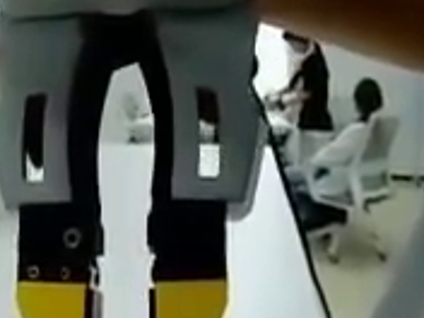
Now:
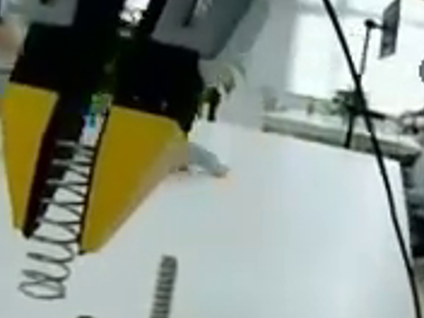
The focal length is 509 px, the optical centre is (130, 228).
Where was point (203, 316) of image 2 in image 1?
out of view
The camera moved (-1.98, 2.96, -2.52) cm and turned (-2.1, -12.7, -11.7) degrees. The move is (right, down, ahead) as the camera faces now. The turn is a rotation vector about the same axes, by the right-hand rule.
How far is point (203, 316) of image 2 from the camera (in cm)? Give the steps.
Match in image 1: out of view, so can't triangulate
Depth by eye ≈ 40.8 cm
